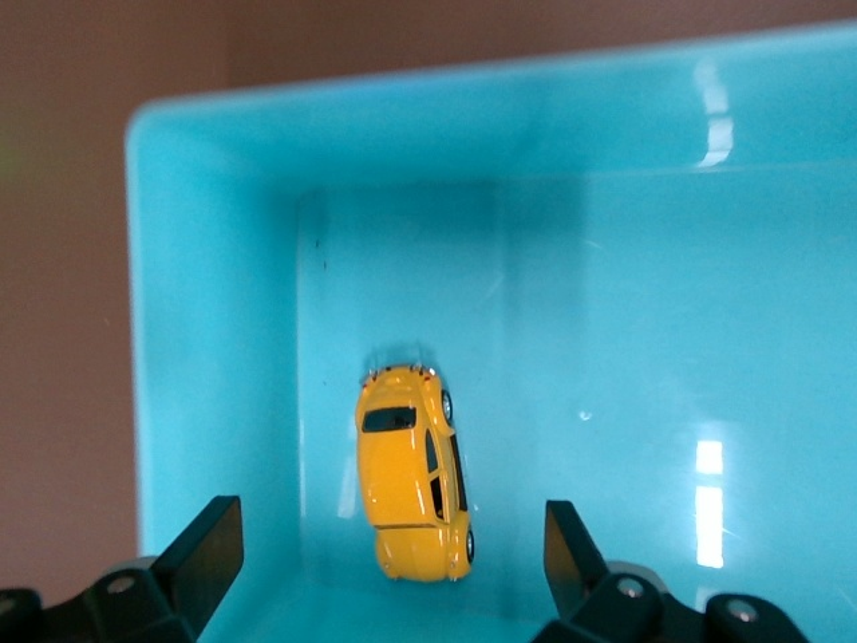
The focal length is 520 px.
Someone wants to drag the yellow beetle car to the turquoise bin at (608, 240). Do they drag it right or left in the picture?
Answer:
Right
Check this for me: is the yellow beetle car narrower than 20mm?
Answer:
No
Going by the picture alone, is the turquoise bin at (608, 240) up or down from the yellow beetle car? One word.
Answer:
Up
